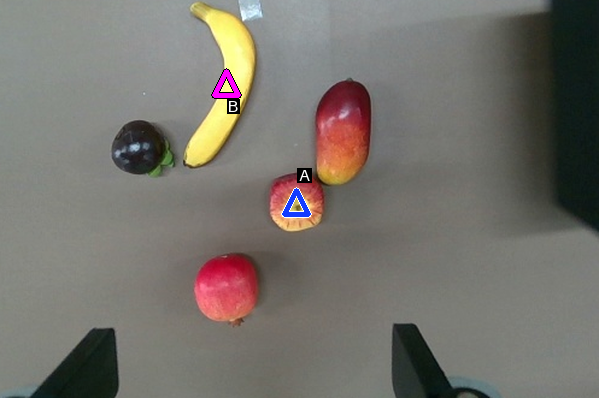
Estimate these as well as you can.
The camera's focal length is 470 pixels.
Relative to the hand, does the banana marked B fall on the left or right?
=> Left
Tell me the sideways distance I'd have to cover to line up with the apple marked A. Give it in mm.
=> Right: 20mm
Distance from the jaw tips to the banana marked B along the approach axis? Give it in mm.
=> 374mm
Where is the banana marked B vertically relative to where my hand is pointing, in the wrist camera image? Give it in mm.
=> Up: 117mm
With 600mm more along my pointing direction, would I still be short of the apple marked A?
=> No
